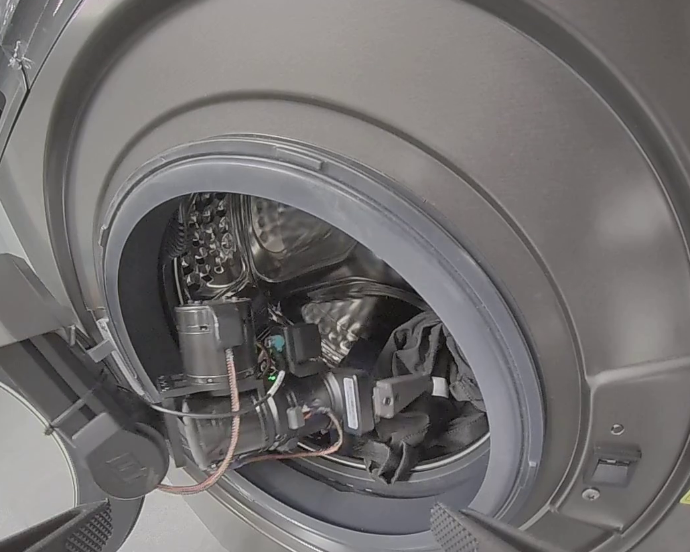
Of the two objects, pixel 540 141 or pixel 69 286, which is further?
pixel 69 286

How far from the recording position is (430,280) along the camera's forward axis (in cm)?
12.3

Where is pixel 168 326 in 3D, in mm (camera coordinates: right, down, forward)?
(-171, 47, 304)

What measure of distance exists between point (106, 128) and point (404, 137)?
0.163m

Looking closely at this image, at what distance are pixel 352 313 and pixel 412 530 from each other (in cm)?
34.5

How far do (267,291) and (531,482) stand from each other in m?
0.497

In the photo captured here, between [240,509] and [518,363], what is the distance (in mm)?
348

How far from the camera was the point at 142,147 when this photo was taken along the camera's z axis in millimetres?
158

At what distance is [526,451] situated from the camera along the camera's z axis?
13.4cm

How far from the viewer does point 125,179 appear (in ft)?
0.575

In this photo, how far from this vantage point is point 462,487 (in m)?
0.222

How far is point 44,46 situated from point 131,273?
166 millimetres

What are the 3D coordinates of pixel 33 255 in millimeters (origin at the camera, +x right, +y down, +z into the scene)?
(-326, -35, 274)

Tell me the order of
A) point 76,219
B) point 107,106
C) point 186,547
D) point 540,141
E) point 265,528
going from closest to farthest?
point 540,141 → point 107,106 → point 76,219 → point 265,528 → point 186,547

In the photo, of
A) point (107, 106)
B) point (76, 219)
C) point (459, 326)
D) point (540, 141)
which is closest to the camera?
point (540, 141)

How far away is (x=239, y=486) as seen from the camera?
297 millimetres

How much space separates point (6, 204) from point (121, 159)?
239 mm

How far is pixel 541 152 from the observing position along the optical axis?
0.308 feet

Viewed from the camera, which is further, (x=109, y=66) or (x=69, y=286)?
(x=69, y=286)

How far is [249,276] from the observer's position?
576mm

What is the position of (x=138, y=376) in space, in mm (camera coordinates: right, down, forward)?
(-197, 94, 282)

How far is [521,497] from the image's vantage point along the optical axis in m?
0.144
